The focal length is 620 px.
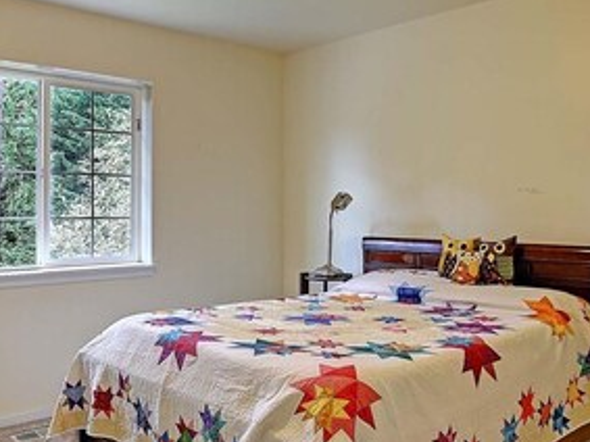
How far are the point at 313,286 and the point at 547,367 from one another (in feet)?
5.90

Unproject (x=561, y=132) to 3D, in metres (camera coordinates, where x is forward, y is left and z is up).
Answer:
(3.44, -1.34, 0.46)

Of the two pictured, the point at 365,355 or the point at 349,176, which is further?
the point at 349,176

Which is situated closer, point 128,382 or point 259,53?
point 128,382

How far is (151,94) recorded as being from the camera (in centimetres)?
387

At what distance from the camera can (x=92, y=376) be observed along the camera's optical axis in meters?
2.48

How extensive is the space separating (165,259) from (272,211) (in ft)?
3.38

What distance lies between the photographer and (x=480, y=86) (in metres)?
3.72

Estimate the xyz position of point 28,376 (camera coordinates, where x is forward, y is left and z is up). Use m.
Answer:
(3.29, 1.50, -0.87)

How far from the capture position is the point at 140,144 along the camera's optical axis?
12.7ft

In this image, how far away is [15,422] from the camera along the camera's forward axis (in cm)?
322

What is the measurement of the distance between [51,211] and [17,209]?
0.63 feet

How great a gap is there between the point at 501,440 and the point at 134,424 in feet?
4.30

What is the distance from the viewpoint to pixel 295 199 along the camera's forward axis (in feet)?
15.3

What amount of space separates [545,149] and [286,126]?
1866 millimetres

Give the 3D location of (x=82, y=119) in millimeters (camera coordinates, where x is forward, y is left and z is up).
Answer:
(3615, 1308, 619)

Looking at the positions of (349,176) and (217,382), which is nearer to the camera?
(217,382)

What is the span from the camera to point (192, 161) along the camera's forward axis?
4.11 m

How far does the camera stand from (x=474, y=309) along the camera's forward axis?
9.98 feet

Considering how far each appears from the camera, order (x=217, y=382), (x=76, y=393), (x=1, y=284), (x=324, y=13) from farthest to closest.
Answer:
(x=324, y=13) > (x=1, y=284) > (x=76, y=393) > (x=217, y=382)

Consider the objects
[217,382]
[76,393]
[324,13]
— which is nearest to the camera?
[217,382]

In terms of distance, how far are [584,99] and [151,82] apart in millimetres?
2412

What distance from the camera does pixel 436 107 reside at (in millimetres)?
3894
